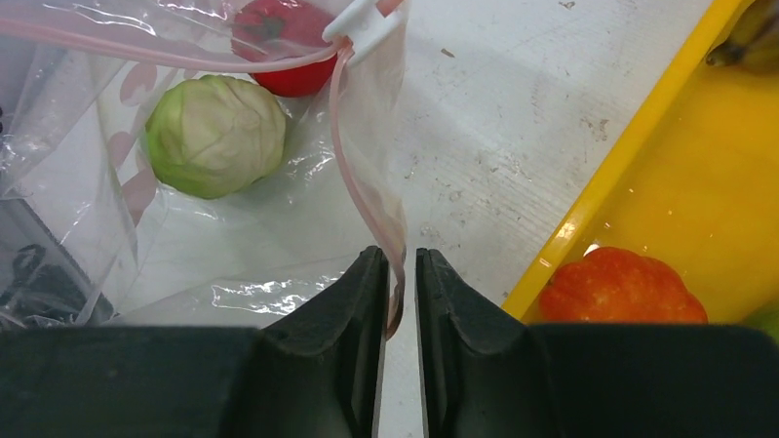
Query: Is the red tomato at pixel (283, 28) to the gripper's left or to its right? Tell me briefly.
Result: Left, judging by the image.
Query: How far away along the pointing direction is the red tomato at pixel (283, 28) from the gripper fingertips? [inches] Tell me briefly.
Result: 8 inches forward.
Query: Do you need to move left to be aligned with the orange pepper at pixel (624, 287)?
Result: No
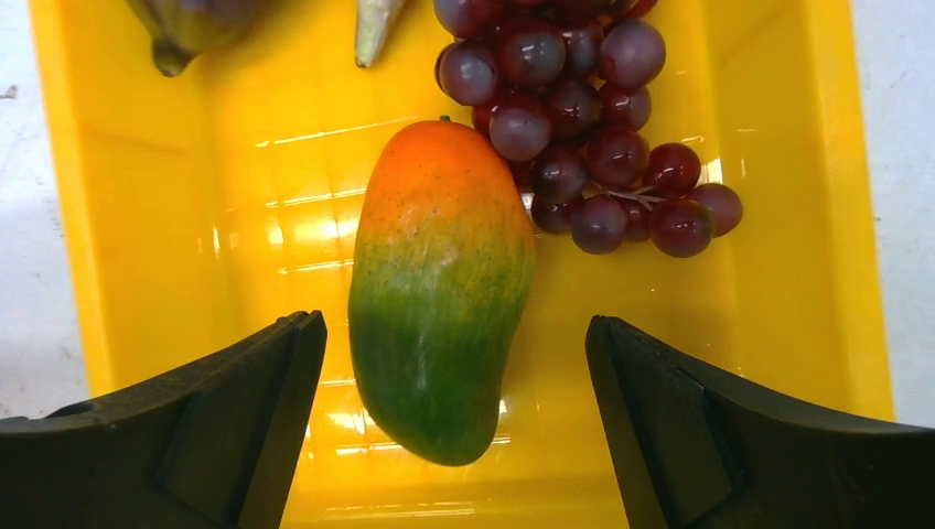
Query: Is the purple-red grapes at pixel (584, 122) to the gripper's left or to its right? Tell me briefly.
Result: Right, judging by the image.
Query: How far away along the pointing direction is the purple-red grapes at pixel (584, 122) from the gripper fingertips? [inches] Tell me briefly.
Result: 2 inches forward.
Query: Do you need to move left to be aligned with the yellow tray at pixel (111, 244)?
Result: Yes
